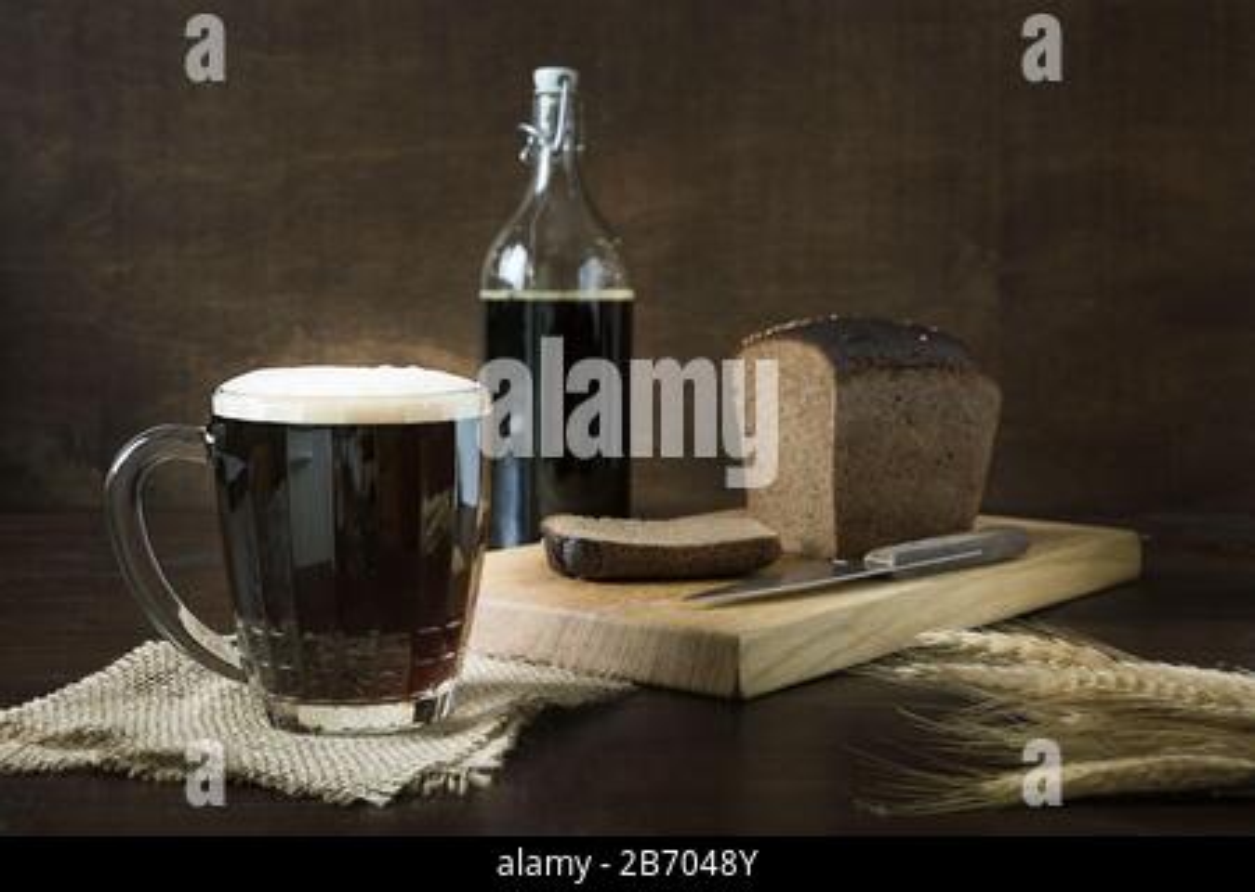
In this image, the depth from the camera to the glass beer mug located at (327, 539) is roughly 113.3 cm.
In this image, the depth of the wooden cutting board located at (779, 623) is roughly 124.8 cm.
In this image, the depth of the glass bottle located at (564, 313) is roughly 154.2 cm.
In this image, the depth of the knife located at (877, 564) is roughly 136.4 cm.
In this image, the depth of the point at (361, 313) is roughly 183.6 cm.
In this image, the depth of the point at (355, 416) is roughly 113.2 cm.
